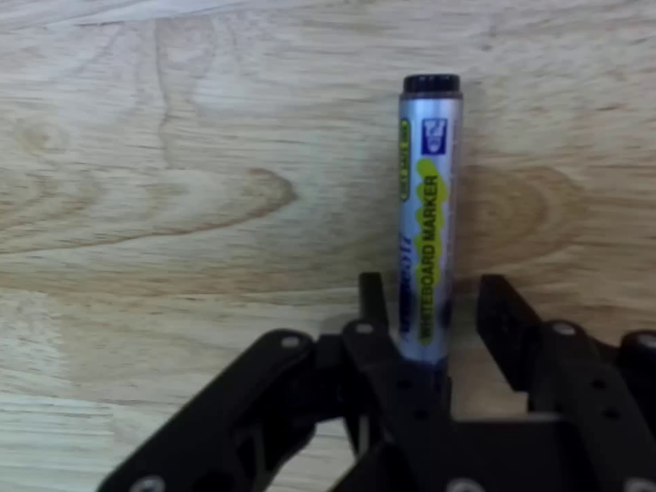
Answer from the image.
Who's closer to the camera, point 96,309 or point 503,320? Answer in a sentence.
The nearer one is point 503,320.
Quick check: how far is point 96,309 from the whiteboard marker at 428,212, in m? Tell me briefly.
approx 0.147 m
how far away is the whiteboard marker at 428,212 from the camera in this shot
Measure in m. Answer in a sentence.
I'd estimate 0.147 m.
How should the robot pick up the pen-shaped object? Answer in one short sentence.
Close the fingers gently on both sides of its barrel and lift it straight up.
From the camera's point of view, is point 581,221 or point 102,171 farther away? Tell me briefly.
Point 102,171, by depth.
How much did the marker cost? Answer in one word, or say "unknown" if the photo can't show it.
unknown
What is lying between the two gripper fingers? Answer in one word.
marker
